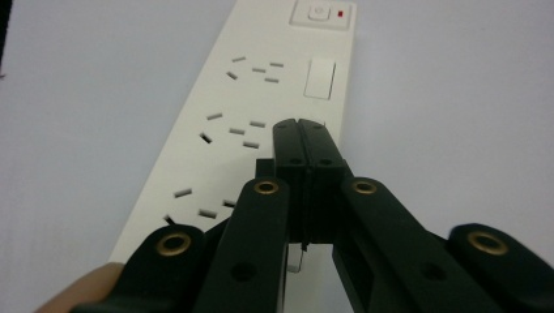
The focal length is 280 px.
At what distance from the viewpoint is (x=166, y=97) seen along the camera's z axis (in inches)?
7.64

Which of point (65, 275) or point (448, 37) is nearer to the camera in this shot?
point (65, 275)

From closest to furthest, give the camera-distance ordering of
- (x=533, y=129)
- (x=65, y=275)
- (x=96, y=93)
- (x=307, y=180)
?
(x=307, y=180) < (x=65, y=275) < (x=533, y=129) < (x=96, y=93)

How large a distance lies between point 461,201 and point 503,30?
0.508 feet

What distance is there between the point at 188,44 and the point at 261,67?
0.087 meters

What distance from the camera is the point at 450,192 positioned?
14.6 cm

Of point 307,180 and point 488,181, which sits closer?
point 307,180

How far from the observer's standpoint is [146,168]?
0.541ft

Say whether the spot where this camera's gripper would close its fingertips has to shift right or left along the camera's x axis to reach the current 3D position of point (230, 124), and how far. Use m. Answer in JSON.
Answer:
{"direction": "left", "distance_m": 0.034}

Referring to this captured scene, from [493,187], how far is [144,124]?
205 millimetres

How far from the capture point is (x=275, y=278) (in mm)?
51

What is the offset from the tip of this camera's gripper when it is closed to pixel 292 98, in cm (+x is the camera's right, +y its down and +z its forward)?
(-0.2, -3.4, 4.4)

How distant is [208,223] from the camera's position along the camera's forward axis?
0.396 ft

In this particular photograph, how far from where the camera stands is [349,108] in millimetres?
180

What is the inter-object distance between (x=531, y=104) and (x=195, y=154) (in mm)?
202

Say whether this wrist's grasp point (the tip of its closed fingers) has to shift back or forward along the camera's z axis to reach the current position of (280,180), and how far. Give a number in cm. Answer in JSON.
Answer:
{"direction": "back", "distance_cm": 2.9}

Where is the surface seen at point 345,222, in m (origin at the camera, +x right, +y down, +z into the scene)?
(0.019, 0.018, 0.077)

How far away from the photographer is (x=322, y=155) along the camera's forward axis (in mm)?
91

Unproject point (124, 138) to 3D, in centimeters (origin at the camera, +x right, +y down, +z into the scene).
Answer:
(-9.6, -1.1, 17.7)

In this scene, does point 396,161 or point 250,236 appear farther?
point 396,161

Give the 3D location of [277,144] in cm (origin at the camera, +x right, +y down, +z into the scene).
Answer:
(0.0, -0.4, 10.0)

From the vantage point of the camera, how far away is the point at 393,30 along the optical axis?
21.8 centimetres

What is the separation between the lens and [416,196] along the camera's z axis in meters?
0.147

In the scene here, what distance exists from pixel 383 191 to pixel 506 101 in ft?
0.516

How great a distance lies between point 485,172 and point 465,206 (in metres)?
0.025

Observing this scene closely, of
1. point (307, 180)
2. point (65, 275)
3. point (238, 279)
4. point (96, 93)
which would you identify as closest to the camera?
point (238, 279)

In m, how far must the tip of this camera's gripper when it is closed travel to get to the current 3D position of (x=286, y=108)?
0.050
